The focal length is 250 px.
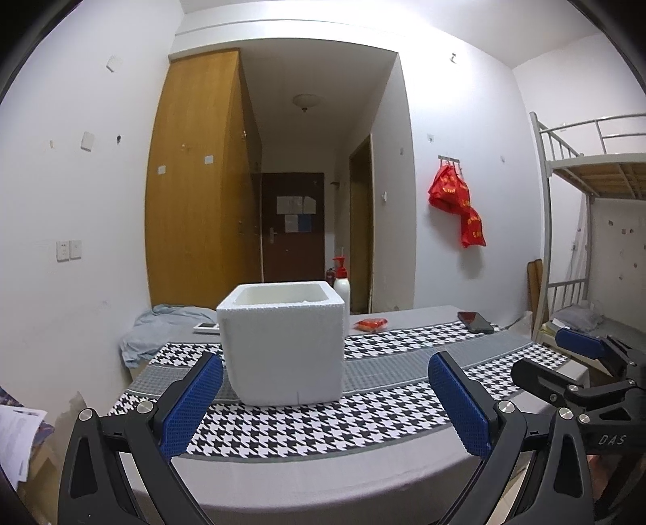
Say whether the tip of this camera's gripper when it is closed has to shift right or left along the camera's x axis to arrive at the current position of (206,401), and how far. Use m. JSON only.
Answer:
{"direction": "left", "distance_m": 0.052}

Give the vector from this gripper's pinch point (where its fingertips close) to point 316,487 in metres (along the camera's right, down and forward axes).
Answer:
(-0.009, 0.185, 0.068)

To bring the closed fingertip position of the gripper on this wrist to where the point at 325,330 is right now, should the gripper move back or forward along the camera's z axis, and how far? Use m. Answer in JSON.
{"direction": "forward", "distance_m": 0.199}

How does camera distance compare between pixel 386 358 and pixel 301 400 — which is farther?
pixel 386 358

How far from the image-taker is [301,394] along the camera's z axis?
13.47 inches

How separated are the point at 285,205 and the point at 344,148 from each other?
4.454 feet

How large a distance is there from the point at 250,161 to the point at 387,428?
9.810 ft

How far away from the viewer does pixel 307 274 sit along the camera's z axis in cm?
419.1

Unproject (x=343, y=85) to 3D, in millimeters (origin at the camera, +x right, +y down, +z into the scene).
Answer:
(184, -1977, 1935)

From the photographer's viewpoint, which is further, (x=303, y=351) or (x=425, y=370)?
(x=425, y=370)

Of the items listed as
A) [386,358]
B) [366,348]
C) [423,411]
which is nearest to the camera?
[423,411]

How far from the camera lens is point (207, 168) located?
1.371 metres

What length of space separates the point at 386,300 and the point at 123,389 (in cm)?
208.8

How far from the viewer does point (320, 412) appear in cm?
33.3

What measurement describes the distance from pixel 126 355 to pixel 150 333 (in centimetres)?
20.5

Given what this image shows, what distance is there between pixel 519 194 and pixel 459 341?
205.6 cm

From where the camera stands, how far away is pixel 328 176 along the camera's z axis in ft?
12.936

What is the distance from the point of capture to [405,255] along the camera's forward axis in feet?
5.685

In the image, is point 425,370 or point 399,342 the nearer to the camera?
point 425,370

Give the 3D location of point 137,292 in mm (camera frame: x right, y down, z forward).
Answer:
(-1213, 71, 1278)

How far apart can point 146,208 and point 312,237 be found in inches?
116.11

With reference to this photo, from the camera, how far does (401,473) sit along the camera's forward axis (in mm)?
208

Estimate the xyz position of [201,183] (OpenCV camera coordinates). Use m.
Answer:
(-0.803, -0.636, 1.381)

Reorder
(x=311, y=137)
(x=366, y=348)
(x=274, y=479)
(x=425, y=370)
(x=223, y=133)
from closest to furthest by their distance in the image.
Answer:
(x=274, y=479), (x=425, y=370), (x=366, y=348), (x=223, y=133), (x=311, y=137)

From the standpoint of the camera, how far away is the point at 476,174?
1556 millimetres

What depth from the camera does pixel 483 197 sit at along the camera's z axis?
1.597 metres

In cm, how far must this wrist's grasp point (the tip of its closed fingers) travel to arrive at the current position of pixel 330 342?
20.8
